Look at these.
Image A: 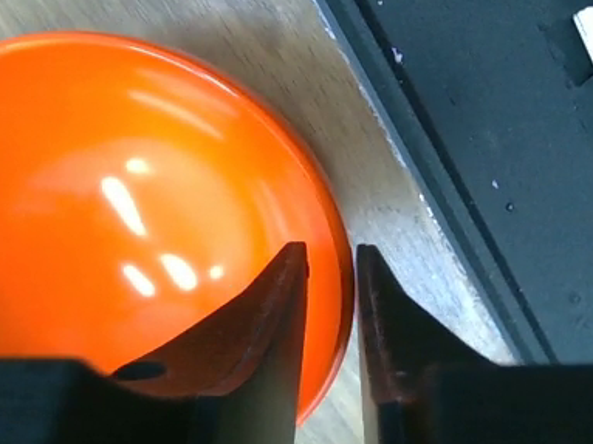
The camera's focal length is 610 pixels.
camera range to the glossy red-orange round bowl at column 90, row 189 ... 17 cm
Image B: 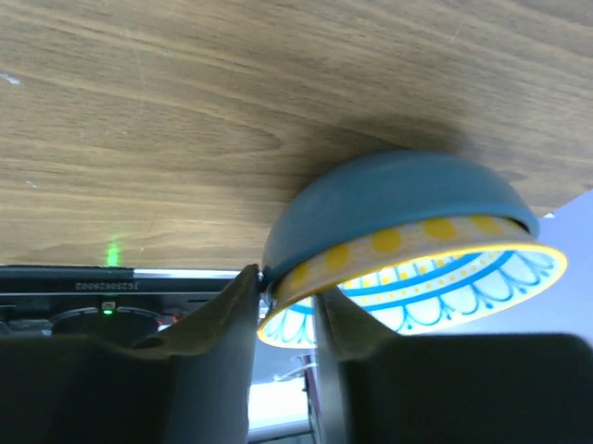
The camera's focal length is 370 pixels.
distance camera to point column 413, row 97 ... 13 cm
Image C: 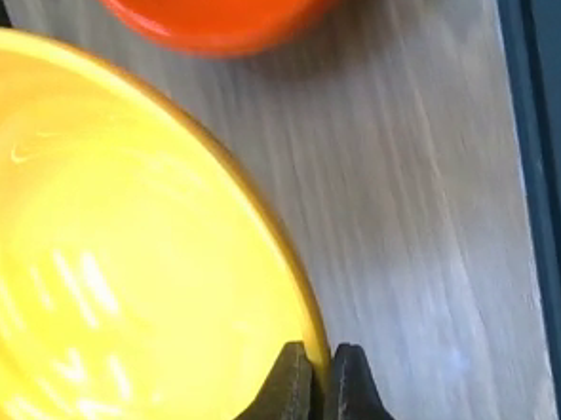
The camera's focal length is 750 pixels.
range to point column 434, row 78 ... 29 cm
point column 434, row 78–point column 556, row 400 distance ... 14 cm
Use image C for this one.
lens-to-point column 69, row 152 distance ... 17 cm
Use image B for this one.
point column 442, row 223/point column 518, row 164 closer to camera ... Point column 442, row 223
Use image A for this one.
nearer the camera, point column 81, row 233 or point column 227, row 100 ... Point column 227, row 100
